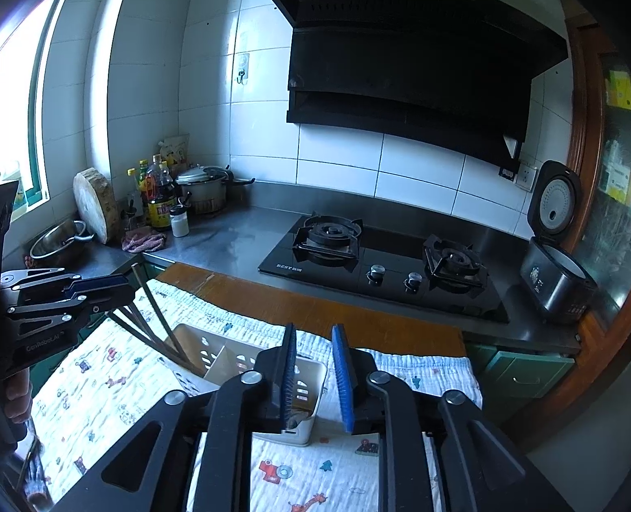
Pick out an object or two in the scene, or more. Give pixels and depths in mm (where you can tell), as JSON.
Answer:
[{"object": "worktop", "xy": [312, 305], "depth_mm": 559}, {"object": "gas hob", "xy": [377, 264]}]

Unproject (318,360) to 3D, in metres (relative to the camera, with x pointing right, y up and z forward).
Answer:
(0.006, -0.185, 0.420)

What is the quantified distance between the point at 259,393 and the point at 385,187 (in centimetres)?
97.1

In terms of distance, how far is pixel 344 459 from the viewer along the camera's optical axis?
26.0 centimetres

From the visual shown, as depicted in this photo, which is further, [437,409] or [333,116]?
[333,116]

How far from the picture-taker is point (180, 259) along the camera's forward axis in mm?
688

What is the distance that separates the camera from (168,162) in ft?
3.190

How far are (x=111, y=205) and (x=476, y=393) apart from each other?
113.0 centimetres

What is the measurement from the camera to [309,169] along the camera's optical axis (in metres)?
0.989

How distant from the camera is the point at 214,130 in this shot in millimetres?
994

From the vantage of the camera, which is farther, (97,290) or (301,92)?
(301,92)

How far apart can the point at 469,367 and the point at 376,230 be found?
2.169ft

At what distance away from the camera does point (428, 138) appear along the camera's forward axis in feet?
2.460

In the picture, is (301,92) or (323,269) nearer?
(323,269)

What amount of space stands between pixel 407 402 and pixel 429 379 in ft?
1.345

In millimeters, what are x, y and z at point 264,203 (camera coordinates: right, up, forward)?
(-223, 230, 1074)

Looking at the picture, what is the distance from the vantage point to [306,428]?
0.246 metres

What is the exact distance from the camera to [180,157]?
3.404ft
